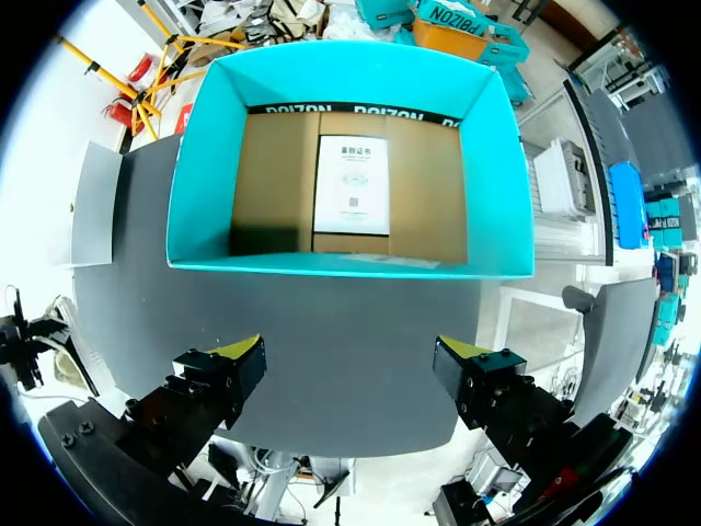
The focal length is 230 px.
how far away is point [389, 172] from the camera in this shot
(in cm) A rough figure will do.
The depth is 34 cm.
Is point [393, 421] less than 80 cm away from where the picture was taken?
yes
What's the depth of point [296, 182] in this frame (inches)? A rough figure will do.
It's 13 in away.
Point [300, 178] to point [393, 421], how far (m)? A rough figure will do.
About 0.46 m.
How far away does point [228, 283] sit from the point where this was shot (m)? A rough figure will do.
The depth is 0.35 m.
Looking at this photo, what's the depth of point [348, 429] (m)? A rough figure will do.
0.35 m or so.
